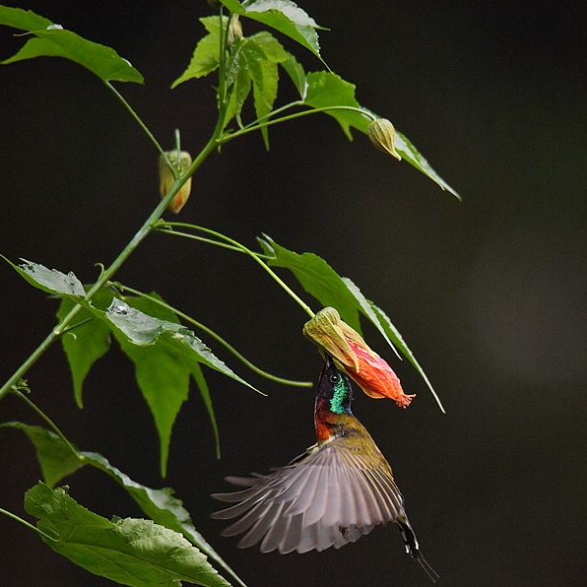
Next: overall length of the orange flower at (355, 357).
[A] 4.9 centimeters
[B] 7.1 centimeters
[A]
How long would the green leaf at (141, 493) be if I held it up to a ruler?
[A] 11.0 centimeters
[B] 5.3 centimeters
[A]
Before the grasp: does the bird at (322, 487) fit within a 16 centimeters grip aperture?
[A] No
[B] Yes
[B]
